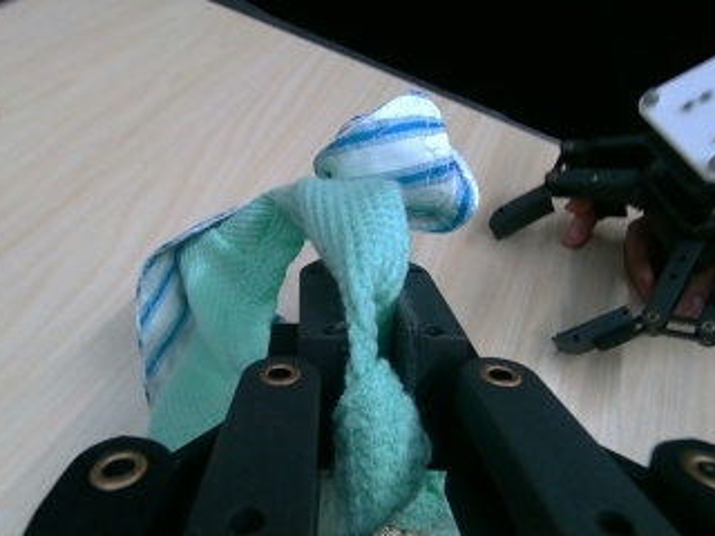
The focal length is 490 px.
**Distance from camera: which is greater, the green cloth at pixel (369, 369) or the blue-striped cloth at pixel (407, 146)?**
the blue-striped cloth

